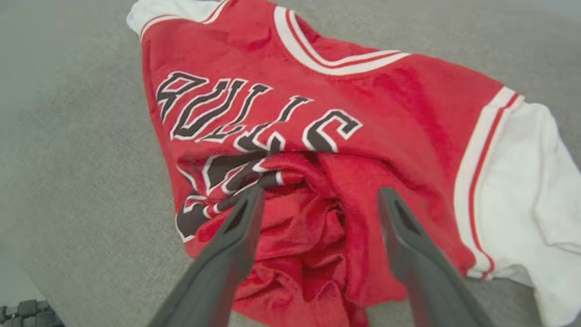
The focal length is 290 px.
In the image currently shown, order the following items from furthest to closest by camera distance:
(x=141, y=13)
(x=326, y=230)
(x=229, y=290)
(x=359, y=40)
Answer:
(x=141, y=13) > (x=359, y=40) > (x=326, y=230) > (x=229, y=290)

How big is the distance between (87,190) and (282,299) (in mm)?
188

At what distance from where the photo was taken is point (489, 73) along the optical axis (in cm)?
22.9

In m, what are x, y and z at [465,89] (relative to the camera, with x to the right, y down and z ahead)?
(0.123, -0.052, 0.192)

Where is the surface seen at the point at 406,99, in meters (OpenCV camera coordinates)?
(0.082, -0.045, 0.198)

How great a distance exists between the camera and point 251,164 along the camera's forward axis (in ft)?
0.510

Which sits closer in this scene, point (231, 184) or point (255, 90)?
point (231, 184)

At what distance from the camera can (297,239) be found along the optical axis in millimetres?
138

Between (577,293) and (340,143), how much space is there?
0.511 ft

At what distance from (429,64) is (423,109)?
3.6 centimetres

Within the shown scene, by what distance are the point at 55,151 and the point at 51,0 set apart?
0.281m

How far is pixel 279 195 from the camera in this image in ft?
0.487

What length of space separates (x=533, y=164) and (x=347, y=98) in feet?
0.426

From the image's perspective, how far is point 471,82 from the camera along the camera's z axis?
0.641 feet

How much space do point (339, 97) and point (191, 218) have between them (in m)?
0.118

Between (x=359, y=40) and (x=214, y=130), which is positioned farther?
(x=359, y=40)

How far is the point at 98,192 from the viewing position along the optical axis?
0.779ft

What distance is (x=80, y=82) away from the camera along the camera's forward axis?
301mm

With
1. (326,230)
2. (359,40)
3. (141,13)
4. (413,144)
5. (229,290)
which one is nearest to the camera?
(229,290)

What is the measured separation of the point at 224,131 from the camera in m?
0.174

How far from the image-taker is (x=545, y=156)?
0.168 metres

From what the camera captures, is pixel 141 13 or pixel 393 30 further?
pixel 141 13

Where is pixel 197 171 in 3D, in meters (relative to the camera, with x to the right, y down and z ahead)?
(-0.055, 0.005, 0.177)
